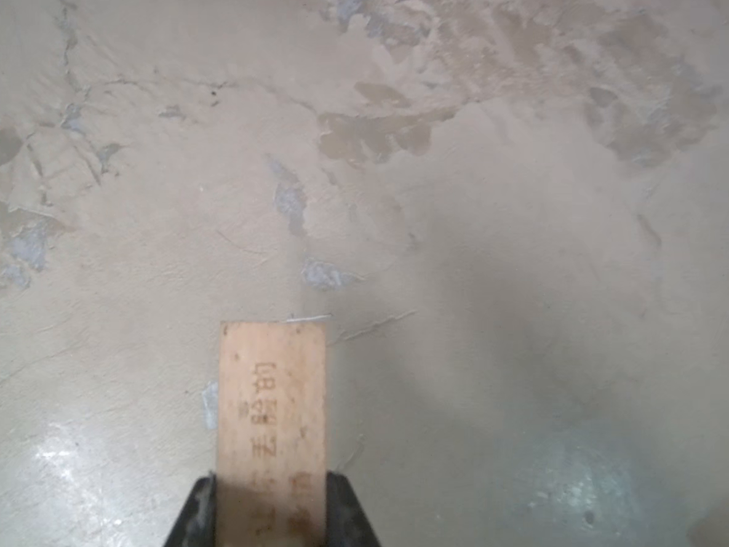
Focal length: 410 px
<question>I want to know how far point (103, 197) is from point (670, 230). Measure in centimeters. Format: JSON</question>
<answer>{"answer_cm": 27.7}</answer>
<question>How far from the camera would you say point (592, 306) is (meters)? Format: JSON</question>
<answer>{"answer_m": 0.224}</answer>
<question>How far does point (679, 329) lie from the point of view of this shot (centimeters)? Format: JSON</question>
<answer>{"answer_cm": 23.2}</answer>
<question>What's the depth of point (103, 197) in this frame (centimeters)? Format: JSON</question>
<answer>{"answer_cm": 17.4}</answer>
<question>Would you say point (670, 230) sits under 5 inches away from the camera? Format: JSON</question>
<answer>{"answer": false}</answer>
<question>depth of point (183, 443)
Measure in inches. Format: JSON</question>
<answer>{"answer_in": 6.3}</answer>
